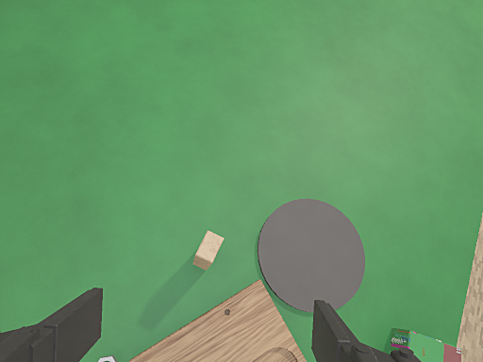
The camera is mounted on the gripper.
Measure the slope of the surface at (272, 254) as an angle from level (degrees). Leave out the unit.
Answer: 0
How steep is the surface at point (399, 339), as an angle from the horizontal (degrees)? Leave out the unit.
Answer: 90
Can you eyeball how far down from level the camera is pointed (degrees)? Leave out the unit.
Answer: 67
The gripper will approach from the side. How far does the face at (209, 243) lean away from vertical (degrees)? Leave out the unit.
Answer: 90
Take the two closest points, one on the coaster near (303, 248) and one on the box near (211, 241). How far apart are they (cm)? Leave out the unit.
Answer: 3.4
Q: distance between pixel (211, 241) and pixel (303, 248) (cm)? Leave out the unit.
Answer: 9.6
